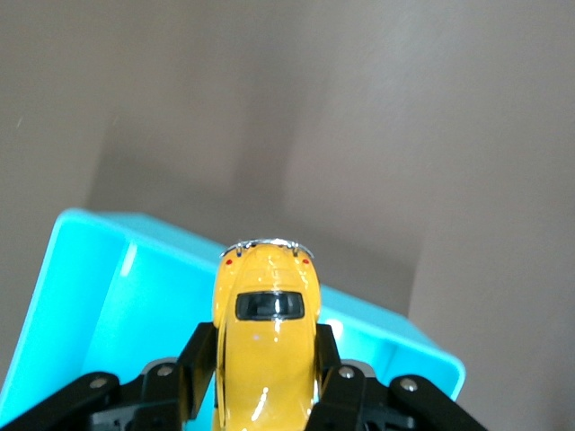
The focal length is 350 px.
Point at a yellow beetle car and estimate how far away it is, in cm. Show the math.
Pixel: (266, 295)
Edges: (218, 334), (314, 334)
Span in pixels = 314 - 218 = 96 px
Actual span ~ 3.8 cm
Depth = focal length * actual span / span in pixels = 350 * 3.8 / 96 = 13.9 cm
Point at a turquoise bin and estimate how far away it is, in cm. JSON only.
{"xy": [122, 296], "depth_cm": 35.8}
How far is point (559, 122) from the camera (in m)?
0.334
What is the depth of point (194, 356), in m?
0.128
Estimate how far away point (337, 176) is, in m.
0.343
